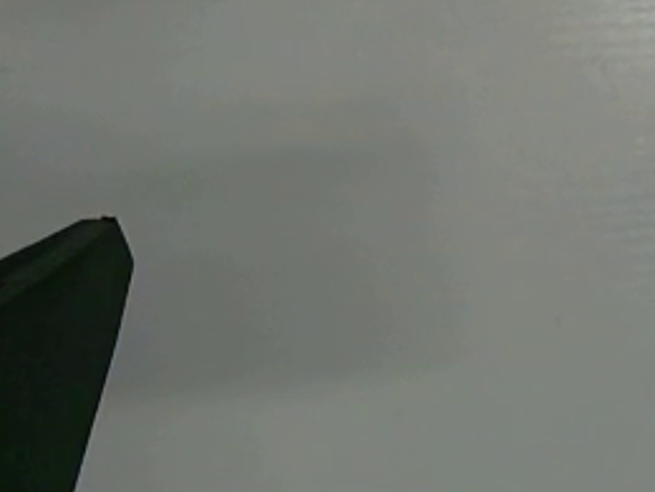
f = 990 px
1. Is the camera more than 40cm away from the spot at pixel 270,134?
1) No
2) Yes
1
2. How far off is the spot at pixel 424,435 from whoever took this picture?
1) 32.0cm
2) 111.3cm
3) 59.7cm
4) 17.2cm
1
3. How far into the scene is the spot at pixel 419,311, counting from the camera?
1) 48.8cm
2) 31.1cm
2
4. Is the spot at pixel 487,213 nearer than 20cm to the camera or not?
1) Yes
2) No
2
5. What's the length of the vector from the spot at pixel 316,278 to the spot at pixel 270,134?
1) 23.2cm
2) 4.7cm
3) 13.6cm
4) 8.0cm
2
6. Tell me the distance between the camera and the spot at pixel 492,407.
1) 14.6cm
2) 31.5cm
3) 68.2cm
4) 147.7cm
2
